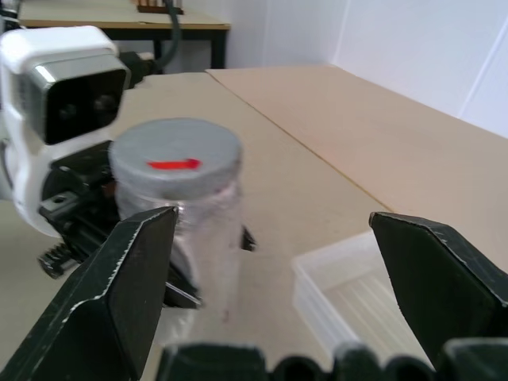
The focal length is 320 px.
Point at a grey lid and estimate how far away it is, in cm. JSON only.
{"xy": [178, 139], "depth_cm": 12.4}
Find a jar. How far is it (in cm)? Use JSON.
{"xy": [182, 162], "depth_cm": 11.2}
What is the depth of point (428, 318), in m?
0.075
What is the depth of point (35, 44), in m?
0.122
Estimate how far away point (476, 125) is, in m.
0.620
